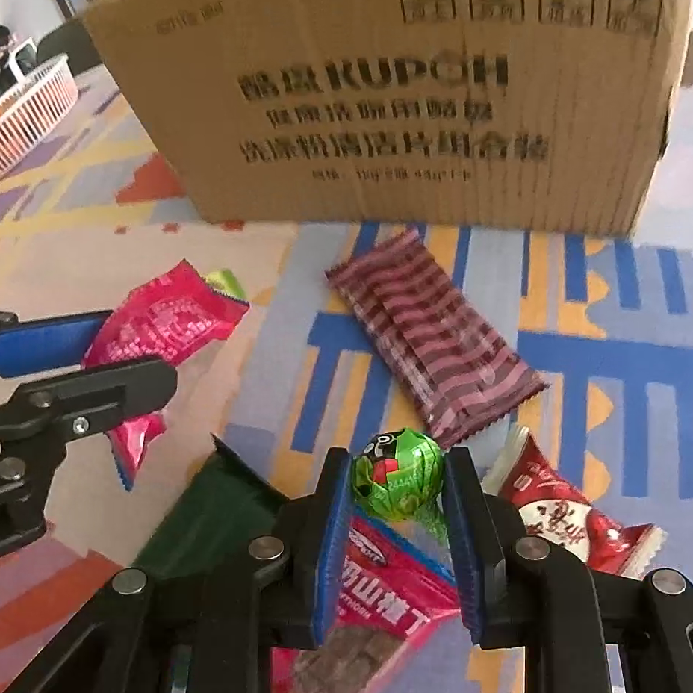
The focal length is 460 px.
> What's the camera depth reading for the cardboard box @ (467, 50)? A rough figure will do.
Approx. 13 cm.
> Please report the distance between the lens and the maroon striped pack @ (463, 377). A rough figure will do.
Approx. 17 cm.
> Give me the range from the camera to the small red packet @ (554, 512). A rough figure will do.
Approx. 13 cm.
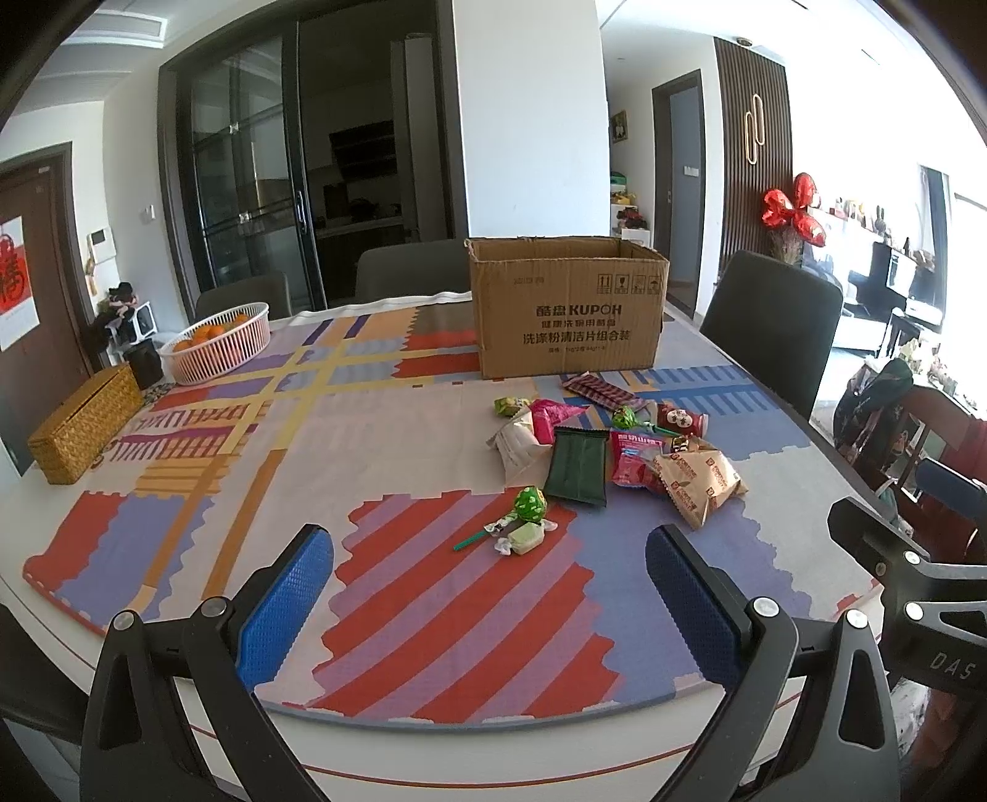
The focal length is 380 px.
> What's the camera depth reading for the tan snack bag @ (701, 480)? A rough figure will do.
Approx. 26 cm.
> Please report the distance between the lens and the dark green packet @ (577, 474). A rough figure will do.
Approx. 31 cm.
